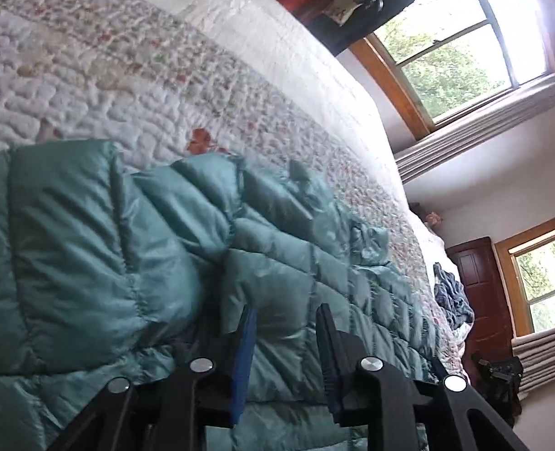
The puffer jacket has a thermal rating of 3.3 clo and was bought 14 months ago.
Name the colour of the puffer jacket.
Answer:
Dark teal green
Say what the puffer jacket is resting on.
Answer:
The puffer jacket is resting on a patterned bedspread.
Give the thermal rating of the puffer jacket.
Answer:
The puffer jacket has a thermal rating of 3.3 clo.
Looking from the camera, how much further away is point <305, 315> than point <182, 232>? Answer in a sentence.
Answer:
The gap is 2.5 centimeters.
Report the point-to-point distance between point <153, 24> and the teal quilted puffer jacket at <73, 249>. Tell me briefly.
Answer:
roughly 31.9 centimeters
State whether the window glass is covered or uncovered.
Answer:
Uncovered, with trees visible outside
